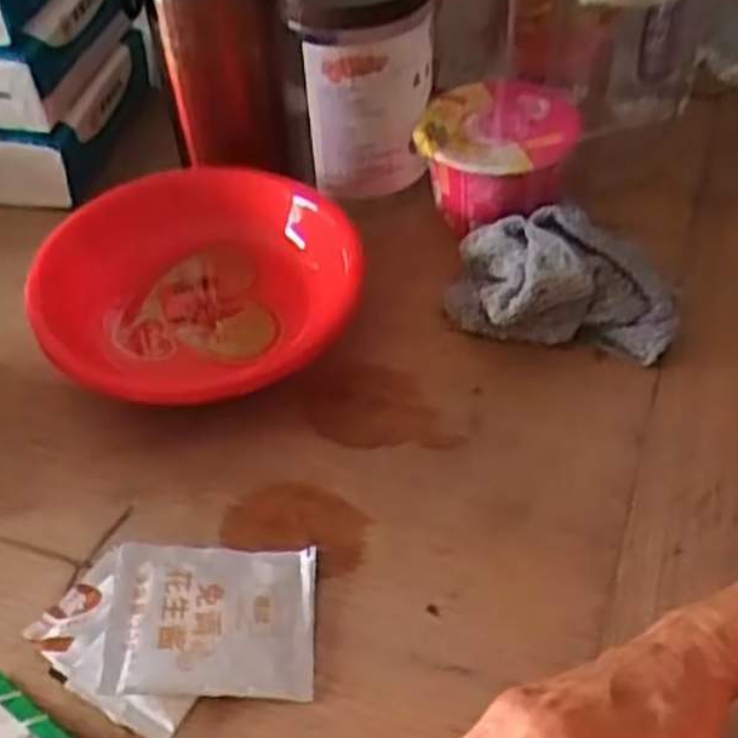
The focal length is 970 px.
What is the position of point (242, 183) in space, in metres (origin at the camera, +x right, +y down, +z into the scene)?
(-0.078, -0.115, 0.609)

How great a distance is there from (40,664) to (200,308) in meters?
0.234

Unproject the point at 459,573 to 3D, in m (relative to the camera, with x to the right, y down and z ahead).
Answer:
(0.045, 0.100, 0.475)

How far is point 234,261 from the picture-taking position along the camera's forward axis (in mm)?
644

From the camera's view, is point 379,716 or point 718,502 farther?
point 718,502

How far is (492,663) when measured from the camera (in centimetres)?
44.8

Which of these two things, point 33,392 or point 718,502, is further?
point 33,392

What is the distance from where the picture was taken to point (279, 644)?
0.445m

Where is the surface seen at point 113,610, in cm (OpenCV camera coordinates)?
(-12.0, 11.4, 45.2)

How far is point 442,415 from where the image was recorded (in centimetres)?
54.1

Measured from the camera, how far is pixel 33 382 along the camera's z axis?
1.886ft

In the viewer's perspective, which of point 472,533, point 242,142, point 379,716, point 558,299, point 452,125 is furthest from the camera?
point 242,142

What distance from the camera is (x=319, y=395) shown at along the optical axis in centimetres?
55.5

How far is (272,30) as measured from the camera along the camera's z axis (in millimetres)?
585

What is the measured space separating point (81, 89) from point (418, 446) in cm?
38.3

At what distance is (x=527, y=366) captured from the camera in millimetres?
562

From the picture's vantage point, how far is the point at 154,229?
61.5cm

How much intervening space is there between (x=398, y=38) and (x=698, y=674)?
1.283ft

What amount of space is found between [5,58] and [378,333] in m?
0.284

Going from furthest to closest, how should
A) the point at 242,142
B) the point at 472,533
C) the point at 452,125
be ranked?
the point at 242,142
the point at 452,125
the point at 472,533

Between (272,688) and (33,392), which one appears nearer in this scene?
(272,688)

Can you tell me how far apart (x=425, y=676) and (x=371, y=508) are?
0.095m

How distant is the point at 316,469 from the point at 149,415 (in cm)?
10.0
